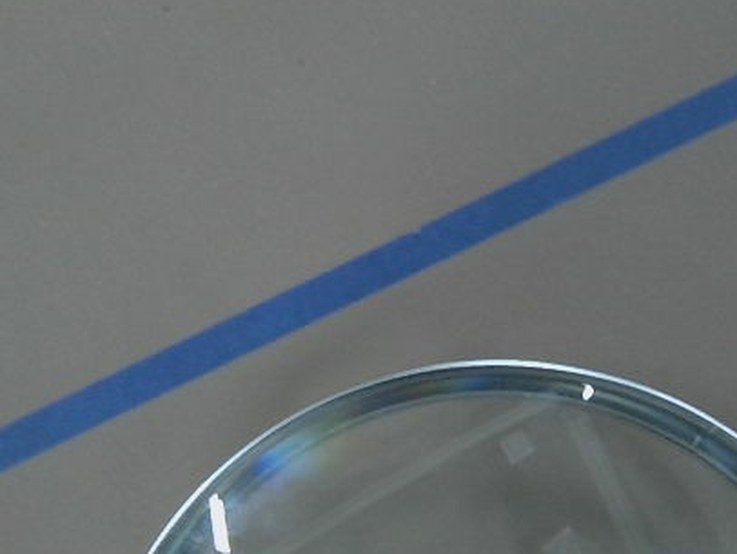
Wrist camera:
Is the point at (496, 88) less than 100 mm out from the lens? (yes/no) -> No.
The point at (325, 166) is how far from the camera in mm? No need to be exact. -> 215
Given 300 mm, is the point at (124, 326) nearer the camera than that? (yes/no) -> Yes.
